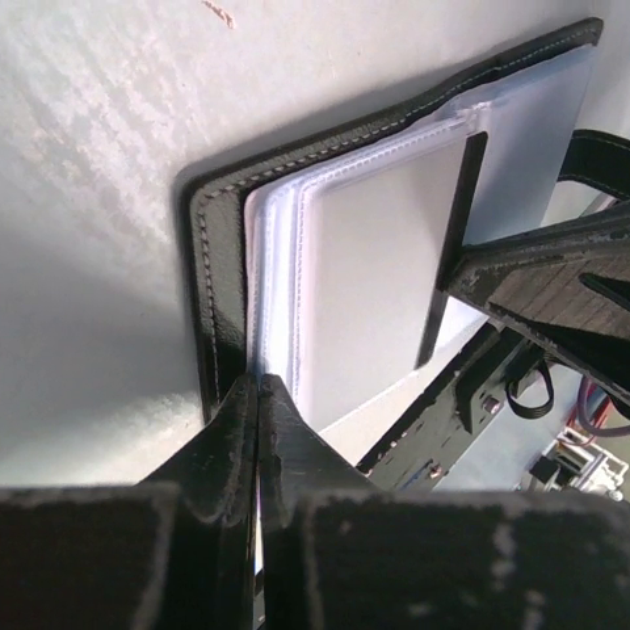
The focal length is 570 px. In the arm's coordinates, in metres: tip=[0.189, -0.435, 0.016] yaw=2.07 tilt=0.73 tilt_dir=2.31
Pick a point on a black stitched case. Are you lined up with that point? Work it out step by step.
Black stitched case: pixel (217, 193)
Spot straight below the gripper: (243, 372)
Gap right in the image ≈ -0.008 m
Gap up in the image ≈ 0.059 m
Image right, in the arm's axes = (cos(yaw), sin(yaw)) = (cos(2.07), sin(2.07)) = (-0.479, 0.878)
Image up, in the arm's axes = (-sin(yaw), cos(yaw)) = (-0.878, -0.479)
Move = gap right × image right + gap up × image up = -0.008 × (-0.479, 0.878) + 0.059 × (-0.878, -0.479) = (-0.048, -0.035) m
Target = tip + move = (0.189, -0.435) + (-0.048, -0.035) = (0.141, -0.470) m
Length of the move = √((-0.048)² + (-0.035)²) = 0.059 m
Lined up (within 0.02 m)? 0.059 ≥ 0.02, so no
